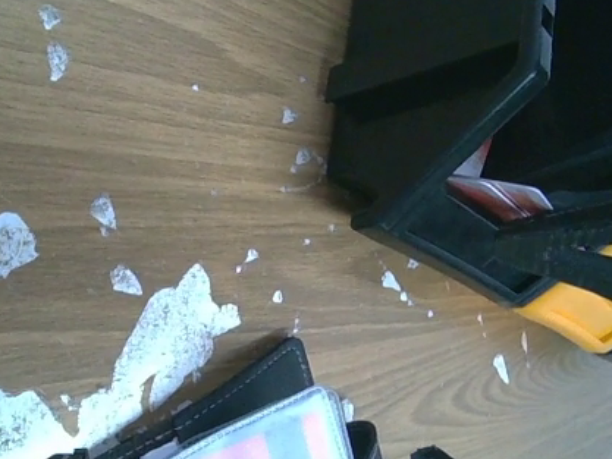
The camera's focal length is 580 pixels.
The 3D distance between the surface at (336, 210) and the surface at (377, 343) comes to 6 centimetres.
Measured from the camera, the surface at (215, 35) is 18 centimetres away.
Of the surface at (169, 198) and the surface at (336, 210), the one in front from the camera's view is the surface at (169, 198).
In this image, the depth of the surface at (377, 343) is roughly 23 centimetres.
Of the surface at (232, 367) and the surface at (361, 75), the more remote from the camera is the surface at (361, 75).
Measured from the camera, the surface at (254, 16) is 20 centimetres away.
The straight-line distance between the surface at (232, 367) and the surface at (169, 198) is 6 centimetres.
